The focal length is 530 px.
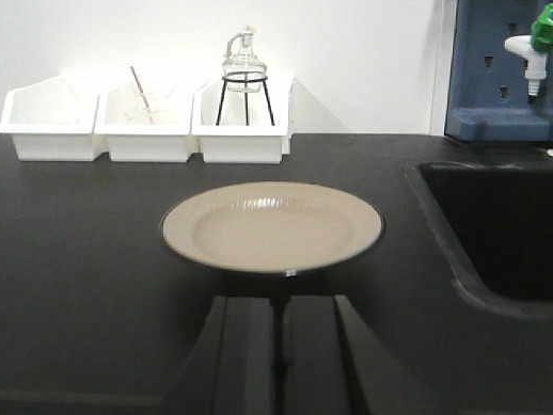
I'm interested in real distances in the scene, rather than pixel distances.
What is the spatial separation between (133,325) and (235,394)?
1.272 feet

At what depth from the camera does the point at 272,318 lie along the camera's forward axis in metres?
0.11

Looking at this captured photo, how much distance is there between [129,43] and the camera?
40.35 inches

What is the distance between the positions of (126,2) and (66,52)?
6.27 inches

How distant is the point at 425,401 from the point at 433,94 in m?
1.00

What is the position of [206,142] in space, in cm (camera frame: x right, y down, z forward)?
(-11.3, -10.6, 85.8)

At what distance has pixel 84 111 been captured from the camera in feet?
3.50

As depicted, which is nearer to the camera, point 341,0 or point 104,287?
point 104,287

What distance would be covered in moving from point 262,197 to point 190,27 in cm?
54.6

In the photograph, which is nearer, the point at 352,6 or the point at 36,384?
the point at 36,384

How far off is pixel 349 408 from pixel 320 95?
0.98m

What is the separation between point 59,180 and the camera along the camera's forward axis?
797 mm

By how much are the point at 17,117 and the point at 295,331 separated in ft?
3.01

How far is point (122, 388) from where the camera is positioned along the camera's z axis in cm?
38.3

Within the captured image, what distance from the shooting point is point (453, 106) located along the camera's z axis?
990 mm

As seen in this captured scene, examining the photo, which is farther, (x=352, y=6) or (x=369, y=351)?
(x=352, y=6)

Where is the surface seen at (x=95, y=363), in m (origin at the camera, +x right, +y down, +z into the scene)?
(-0.137, 0.118, 0.409)

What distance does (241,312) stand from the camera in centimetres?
11.3

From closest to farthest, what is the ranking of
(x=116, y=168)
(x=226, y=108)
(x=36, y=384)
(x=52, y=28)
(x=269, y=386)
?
(x=269, y=386) → (x=36, y=384) → (x=116, y=168) → (x=226, y=108) → (x=52, y=28)

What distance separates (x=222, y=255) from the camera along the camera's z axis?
0.50 meters

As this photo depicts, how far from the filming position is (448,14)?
3.120 ft

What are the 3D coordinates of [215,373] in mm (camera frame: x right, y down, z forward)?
(-11, 29, 93)

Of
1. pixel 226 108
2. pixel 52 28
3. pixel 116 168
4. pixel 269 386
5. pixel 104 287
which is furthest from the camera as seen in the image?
pixel 52 28
